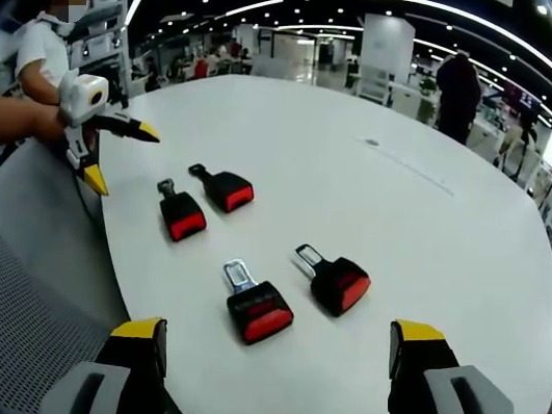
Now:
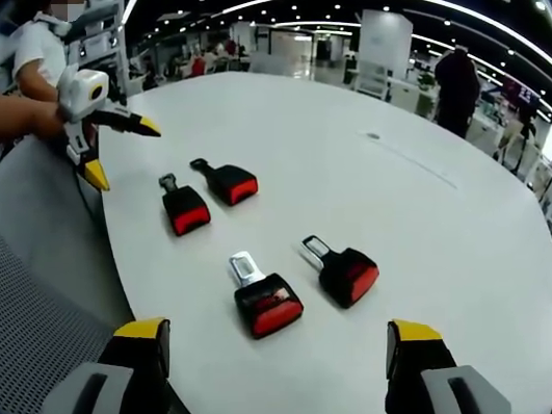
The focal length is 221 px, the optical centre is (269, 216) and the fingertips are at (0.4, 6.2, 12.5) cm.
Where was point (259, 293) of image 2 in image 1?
[251, 300]
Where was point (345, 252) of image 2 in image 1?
[337, 261]
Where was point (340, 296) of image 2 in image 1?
[331, 305]
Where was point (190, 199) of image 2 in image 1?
[187, 205]
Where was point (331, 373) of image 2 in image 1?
[321, 379]
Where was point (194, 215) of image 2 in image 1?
[191, 222]
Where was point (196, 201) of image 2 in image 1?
[193, 207]
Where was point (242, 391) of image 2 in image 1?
[234, 394]
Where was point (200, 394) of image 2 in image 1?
[197, 400]
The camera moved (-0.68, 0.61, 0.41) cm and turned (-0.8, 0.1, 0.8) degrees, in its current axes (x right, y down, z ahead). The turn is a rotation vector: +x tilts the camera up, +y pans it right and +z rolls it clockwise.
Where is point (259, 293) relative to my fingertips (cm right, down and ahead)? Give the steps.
Match in image 1: (251, 300)
Lens distortion: small
Without the rotation = (251, 300) rotated by (0.8, -0.1, -0.8) degrees = (252, 297)
Parallax in x = 252 − 259 = -7 px, too small to triangulate
Depth ≈ 18.5 cm
Right of the camera ≈ -0.9 cm
Down from the camera ≈ 6.7 cm
From the fingertips = (right, down, depth) − fingertips = (-0.9, 6.7, 18.5) − (0.4, 6.2, 12.5) = (-1.3, 0.5, 6.0) cm
Would closing now pinch that exact spot? no
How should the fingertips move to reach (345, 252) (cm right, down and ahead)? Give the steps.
Match in image 1: (337, 261)
Lens distortion: small
Without the rotation = (337, 261) rotated by (0.8, -0.1, -0.8) degrees = (337, 257)
Parallax in x = 337 − 345 = -8 px, too small to triangulate
Depth ≈ 21.9 cm
Right of the camera ≈ 7.9 cm
Down from the camera ≈ 3.7 cm
From the fingertips = (right, down, depth) − fingertips = (7.9, 3.7, 21.9) − (0.4, 6.2, 12.5) = (7.5, -2.5, 9.4) cm
Would closing now pinch that exact spot? no
